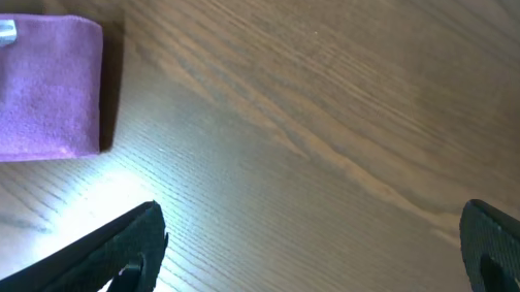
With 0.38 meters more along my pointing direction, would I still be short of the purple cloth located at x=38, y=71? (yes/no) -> no
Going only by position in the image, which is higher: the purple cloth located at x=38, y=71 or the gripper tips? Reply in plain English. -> The purple cloth located at x=38, y=71 is higher in the image.
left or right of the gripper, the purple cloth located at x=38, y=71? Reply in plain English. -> Relative to the gripper, the purple cloth located at x=38, y=71 is on the left.
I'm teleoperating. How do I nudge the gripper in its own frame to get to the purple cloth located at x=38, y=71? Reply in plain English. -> Measured from the fingertips in the gripper frame, the purple cloth located at x=38, y=71 lies 0.237 meters to the left, 0.023 meters down and 0.203 meters forward.
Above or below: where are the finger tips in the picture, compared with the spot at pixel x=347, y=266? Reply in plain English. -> The finger tips appear above the spot at pixel x=347, y=266 in the picture.
